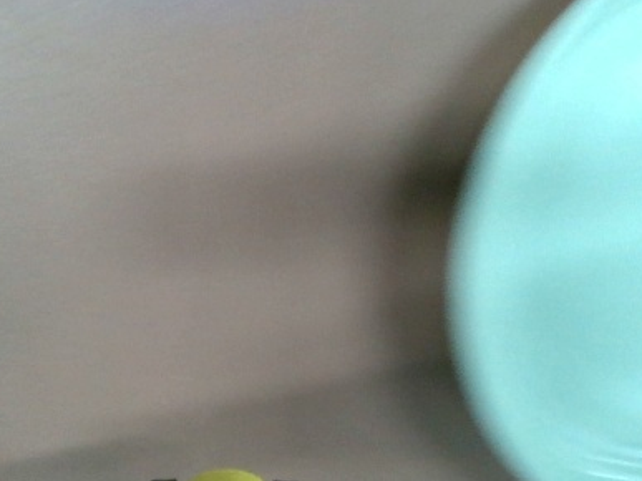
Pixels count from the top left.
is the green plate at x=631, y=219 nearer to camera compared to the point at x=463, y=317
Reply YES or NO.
NO
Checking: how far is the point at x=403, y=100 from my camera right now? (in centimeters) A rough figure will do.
Looks like 20 cm.
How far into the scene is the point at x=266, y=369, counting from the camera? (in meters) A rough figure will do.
Its depth is about 0.21 m.
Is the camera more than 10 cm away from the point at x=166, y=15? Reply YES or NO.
YES
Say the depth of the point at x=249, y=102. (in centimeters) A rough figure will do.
I'd estimate 19 cm.
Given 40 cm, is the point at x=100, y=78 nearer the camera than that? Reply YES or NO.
YES
